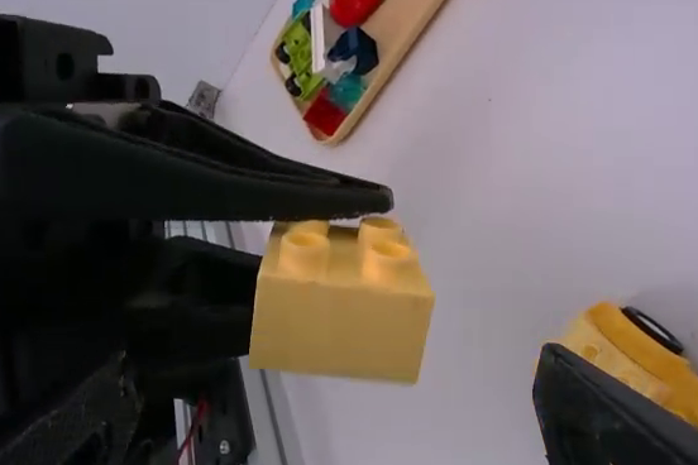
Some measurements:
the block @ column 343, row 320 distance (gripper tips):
12mm
